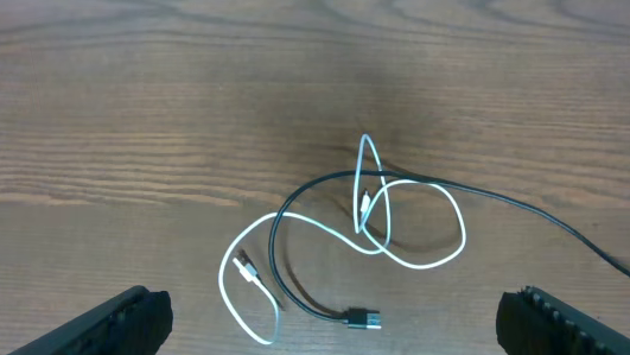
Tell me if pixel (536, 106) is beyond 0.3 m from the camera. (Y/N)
Y
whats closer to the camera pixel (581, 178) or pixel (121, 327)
pixel (121, 327)
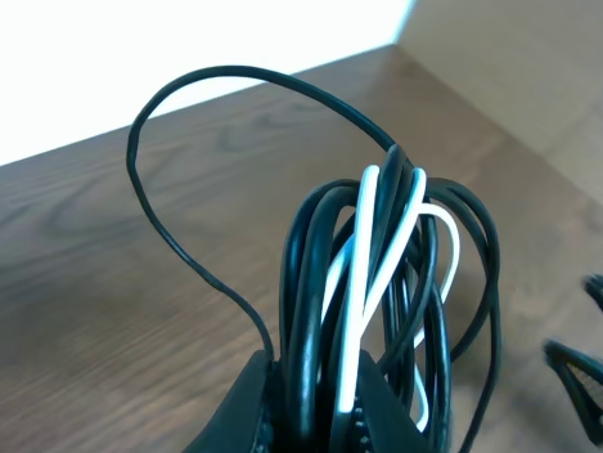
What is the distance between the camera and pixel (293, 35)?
0.679 m
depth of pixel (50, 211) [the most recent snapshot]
0.458 m
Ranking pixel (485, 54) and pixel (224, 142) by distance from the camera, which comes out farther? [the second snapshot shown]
pixel (485, 54)
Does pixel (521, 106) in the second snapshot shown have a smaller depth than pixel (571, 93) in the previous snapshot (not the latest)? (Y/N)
N
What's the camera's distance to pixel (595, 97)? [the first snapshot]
0.396 m
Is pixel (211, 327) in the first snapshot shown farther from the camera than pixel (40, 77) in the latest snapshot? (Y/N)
N
